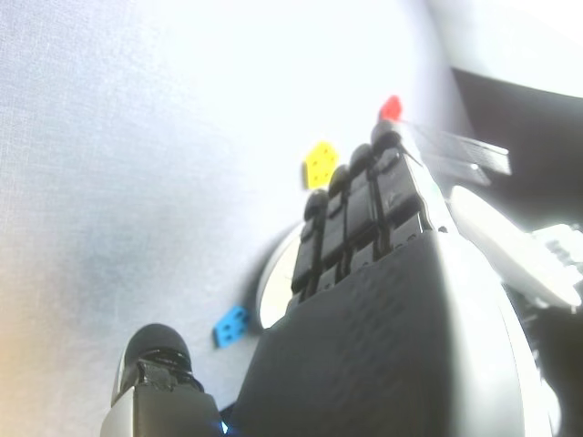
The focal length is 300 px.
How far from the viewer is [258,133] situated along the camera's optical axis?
0.908 ft

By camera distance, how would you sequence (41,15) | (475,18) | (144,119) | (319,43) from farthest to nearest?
(475,18), (319,43), (144,119), (41,15)

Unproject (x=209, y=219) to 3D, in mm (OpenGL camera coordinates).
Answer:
(-93, 12, -271)

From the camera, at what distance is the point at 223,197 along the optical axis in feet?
0.896

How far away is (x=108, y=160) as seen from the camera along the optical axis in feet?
0.637

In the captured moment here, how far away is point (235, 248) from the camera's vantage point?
30.8 cm

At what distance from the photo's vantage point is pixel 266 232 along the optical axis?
13.19 inches

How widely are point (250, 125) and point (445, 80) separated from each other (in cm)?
43.5

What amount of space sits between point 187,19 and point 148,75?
0.046 meters

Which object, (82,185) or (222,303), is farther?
(222,303)

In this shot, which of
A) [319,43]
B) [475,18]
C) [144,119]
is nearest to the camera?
[144,119]

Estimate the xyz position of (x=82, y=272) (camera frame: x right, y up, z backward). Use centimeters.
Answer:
(-15.9, -2.8, -20.7)

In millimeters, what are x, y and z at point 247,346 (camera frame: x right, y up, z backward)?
(-84, -148, -391)

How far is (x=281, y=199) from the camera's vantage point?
333mm

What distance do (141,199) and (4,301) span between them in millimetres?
101

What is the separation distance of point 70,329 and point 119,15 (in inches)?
8.28

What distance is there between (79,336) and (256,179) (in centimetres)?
19.1

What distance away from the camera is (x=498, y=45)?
0.425 metres

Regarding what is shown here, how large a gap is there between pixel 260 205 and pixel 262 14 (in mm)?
164

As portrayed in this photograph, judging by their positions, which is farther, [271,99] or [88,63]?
[271,99]

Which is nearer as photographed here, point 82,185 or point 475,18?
point 82,185

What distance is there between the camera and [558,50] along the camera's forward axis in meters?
0.395

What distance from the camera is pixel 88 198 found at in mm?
193
